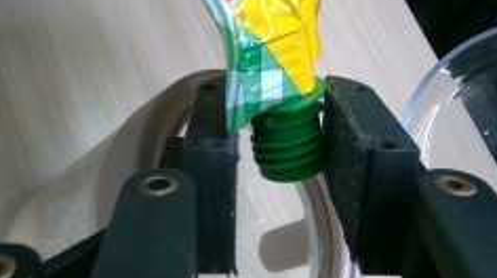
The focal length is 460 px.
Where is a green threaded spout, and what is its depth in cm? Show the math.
Location: (291, 142)
Edges: (253, 130), (323, 130)
Span in the image = 323 − 253 = 70 px
Real span ≈ 1.5 cm
Distance from the camera = focal length × real span / span in the image = 460 × 1.5 / 70 = 9.9 cm
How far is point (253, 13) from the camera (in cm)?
8.0
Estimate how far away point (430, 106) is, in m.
0.151
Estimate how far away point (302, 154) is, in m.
0.094
